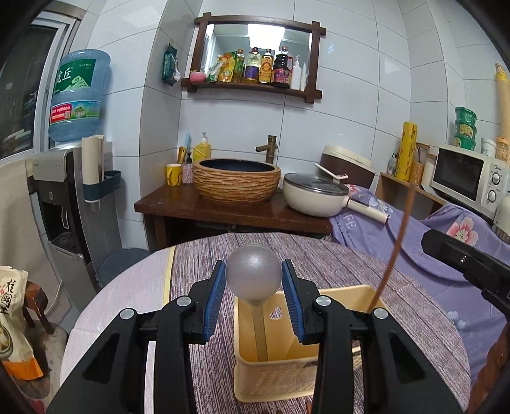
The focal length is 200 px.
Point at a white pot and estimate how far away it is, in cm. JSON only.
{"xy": [316, 194], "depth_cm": 67.8}
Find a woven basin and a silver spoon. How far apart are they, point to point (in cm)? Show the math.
Woven basin: pixel (236, 185), depth ≈ 68.9 cm
Silver spoon: pixel (253, 280), depth ≈ 11.1 cm
Gap in the image plane ≈ 15.7 cm
Depth gap = 68.9 - 11.1 = 57.8 cm
Distance = √(gap in the image plane² + depth gap²) = √(15.7² + 57.8²) = 59.9 cm
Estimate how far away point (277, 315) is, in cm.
17.1
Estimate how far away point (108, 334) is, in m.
0.05
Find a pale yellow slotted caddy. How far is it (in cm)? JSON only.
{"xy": [344, 291], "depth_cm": 17.0}
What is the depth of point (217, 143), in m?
1.04
